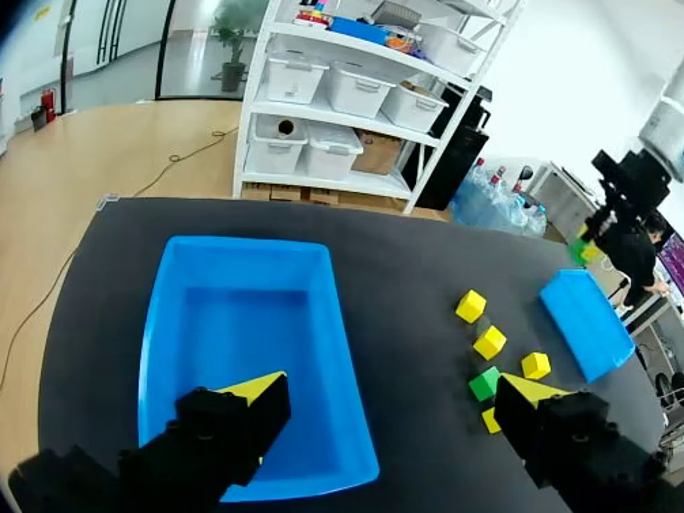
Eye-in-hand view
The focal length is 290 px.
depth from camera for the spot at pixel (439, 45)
1.112 m

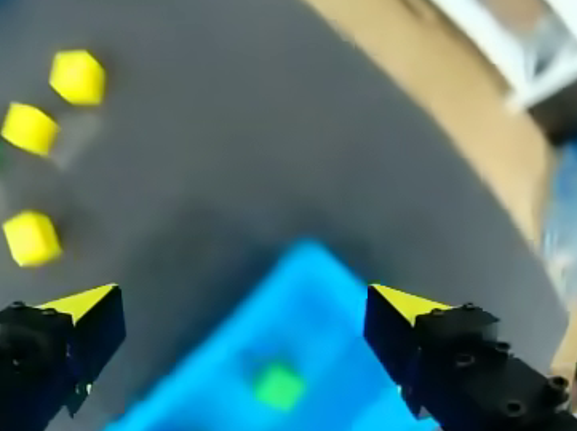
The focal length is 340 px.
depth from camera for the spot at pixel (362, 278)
0.269 m

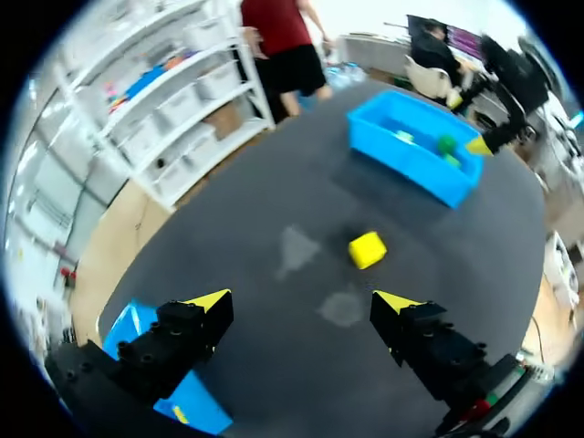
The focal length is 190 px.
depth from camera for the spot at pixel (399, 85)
1.490 m

